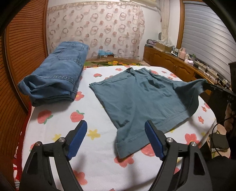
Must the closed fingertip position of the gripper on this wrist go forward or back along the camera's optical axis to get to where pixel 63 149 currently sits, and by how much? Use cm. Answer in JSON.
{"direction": "back", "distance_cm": 7.2}

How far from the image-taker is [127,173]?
0.11m

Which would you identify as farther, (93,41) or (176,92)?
(93,41)

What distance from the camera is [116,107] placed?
0.707ft

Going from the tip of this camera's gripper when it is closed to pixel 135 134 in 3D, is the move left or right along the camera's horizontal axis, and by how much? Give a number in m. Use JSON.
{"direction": "right", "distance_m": 0.038}

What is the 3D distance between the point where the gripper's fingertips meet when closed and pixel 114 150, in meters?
0.06

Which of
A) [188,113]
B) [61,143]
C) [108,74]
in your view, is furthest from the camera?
[108,74]

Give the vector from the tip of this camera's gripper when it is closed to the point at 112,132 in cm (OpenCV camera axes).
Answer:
(-0.7, 3.1, 4.1)

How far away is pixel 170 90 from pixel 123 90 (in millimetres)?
177

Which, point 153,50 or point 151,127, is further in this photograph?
point 153,50

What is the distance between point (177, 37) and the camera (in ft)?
4.20

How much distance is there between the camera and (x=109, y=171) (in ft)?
0.37

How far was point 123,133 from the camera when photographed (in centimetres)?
16.1

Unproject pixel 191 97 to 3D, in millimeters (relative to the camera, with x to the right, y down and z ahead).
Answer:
(239, -4, 213)

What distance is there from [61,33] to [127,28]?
143.9cm

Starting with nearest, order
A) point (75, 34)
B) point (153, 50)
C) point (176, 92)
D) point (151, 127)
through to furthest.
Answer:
point (151, 127) < point (176, 92) < point (75, 34) < point (153, 50)

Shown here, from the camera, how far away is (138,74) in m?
0.36

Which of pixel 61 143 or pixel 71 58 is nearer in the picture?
pixel 61 143

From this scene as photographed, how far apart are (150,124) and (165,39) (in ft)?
7.56

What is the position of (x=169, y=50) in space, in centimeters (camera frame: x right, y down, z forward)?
(111.3, -100.2, 146.5)

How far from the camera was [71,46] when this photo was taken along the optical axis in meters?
0.29

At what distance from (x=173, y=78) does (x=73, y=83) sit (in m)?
0.47

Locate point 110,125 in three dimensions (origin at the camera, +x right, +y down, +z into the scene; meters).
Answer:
(-0.011, 0.054, 0.185)

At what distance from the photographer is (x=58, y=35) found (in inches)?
50.83

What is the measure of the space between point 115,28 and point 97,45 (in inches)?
22.04

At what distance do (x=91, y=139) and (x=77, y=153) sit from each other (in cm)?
4.0

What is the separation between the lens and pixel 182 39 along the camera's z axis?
1.25 metres
